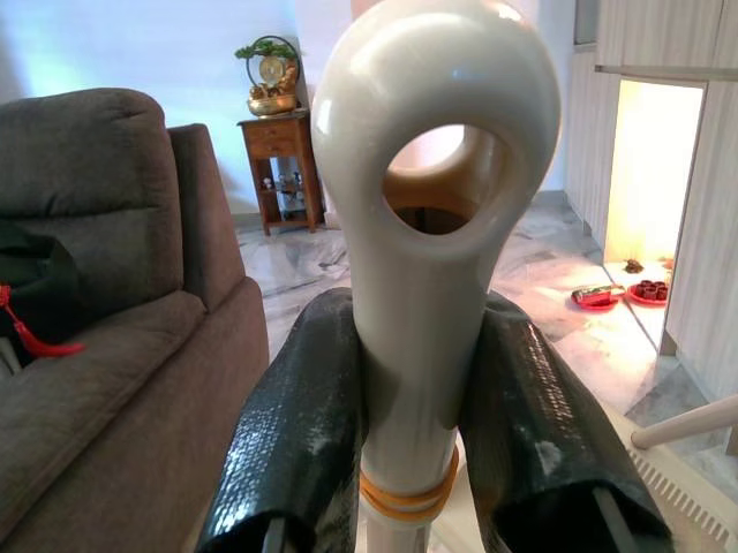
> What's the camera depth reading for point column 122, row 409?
approx. 0.791 m
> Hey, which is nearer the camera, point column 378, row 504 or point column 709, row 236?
point column 378, row 504
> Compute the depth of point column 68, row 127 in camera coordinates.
approx. 0.842 m
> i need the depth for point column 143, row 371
approx. 0.809 m
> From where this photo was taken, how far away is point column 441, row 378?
approx. 0.079 m
